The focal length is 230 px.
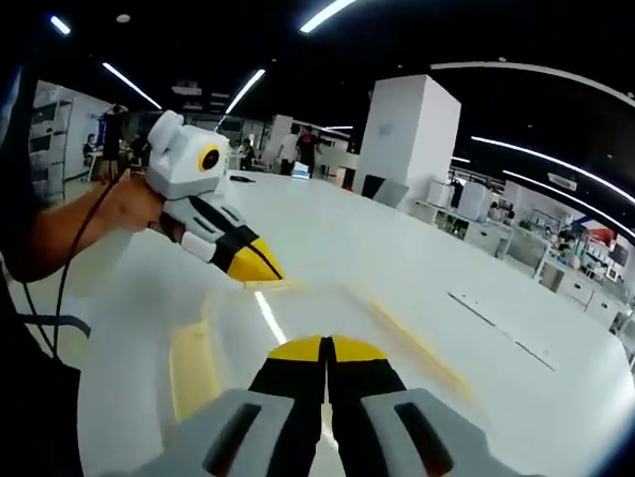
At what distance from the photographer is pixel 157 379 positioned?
13.4 centimetres

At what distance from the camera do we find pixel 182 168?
0.566 feet

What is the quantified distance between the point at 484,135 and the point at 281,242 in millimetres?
5545

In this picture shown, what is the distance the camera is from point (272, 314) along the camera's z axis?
0.884 ft

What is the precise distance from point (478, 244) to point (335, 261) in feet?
7.16

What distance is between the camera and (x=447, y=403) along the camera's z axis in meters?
0.16

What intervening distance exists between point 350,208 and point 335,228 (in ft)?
1.19

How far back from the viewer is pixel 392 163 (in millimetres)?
2924

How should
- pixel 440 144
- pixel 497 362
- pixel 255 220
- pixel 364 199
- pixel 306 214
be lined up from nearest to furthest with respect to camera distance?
pixel 497 362 < pixel 255 220 < pixel 306 214 < pixel 364 199 < pixel 440 144

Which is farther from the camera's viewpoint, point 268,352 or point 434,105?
point 434,105

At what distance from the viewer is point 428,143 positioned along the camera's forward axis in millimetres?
2708

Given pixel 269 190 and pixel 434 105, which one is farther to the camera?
pixel 434 105

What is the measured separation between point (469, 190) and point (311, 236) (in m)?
2.37

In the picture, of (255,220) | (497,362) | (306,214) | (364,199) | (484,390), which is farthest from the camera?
(364,199)

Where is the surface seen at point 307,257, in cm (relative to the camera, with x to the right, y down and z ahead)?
(-1.9, 3.8, 44.7)

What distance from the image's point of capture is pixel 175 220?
186 mm

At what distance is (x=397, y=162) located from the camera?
2837mm

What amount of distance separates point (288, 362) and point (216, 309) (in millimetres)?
206

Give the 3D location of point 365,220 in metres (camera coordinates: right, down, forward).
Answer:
(0.185, -0.070, 0.853)

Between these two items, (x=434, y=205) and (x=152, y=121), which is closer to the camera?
(x=152, y=121)

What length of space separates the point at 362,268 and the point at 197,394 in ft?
1.22

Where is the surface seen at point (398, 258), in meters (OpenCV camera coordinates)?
(0.204, 0.051, 0.538)

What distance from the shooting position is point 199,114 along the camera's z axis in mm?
5827
